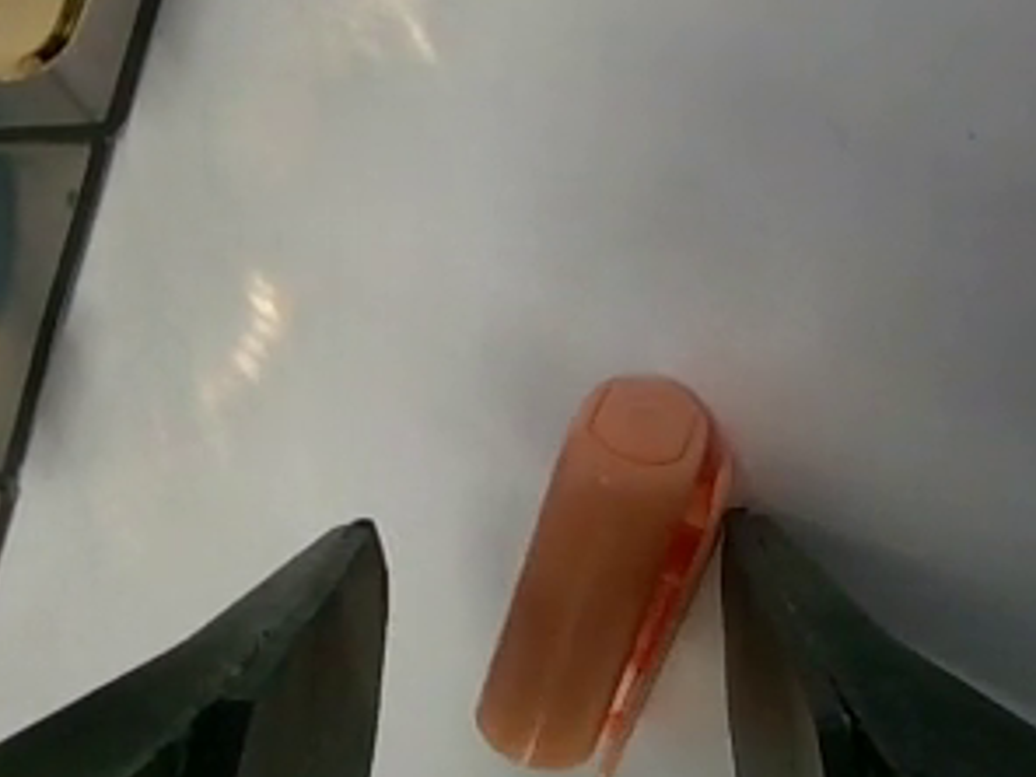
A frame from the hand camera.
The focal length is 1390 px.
Prompt: I'd like to know the width of the pinkish-orange marker seen at (x=638, y=491). [cm] Reply in plain English.
Response: About 1.8 centimeters across.

Prompt: Whats the length of the pinkish-orange marker seen at (x=638, y=491)
[cm] Reply in plain English.
Response: I'd guess 4.4 centimeters.

